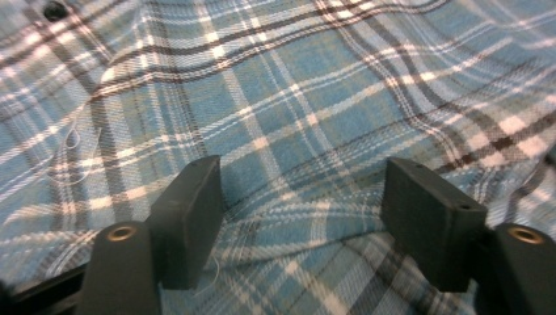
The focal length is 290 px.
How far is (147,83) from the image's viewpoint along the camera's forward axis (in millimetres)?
121

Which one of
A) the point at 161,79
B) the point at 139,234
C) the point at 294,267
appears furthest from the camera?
the point at 161,79

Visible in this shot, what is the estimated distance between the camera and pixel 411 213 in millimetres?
77

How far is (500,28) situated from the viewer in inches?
5.59

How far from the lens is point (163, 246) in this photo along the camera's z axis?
6.4 cm

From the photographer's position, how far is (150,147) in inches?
4.43

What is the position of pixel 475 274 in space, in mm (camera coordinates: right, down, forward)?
(45, 27, 64)

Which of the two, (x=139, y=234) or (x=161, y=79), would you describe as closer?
(x=139, y=234)

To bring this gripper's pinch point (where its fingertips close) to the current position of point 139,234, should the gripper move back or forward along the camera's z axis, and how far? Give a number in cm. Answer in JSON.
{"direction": "back", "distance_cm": 5.1}

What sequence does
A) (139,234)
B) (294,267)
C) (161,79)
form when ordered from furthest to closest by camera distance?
(161,79), (294,267), (139,234)

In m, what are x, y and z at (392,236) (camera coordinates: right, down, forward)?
(0.038, 0.026, 0.093)

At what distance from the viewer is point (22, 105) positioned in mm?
124

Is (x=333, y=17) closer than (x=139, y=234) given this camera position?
No

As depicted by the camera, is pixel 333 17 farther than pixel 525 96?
Yes

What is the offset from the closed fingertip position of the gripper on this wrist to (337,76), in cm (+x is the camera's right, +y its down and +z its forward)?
(1.8, -4.2, 1.4)

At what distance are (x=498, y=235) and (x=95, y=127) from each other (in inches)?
5.30

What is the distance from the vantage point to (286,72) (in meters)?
0.13

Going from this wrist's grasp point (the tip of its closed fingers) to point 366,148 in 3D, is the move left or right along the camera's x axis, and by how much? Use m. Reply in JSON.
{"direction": "right", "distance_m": 0.026}

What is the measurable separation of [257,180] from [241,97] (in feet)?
0.12

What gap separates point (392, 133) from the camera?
114 millimetres

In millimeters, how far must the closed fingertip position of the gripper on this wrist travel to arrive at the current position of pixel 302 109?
27

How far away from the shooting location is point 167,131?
11.5 centimetres

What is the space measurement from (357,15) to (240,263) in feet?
0.43

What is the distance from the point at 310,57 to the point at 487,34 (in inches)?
3.53

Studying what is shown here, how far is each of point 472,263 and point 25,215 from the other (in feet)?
0.47

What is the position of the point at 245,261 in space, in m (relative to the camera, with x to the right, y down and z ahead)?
(-0.011, 0.036, 0.099)

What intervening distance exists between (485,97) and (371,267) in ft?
0.28
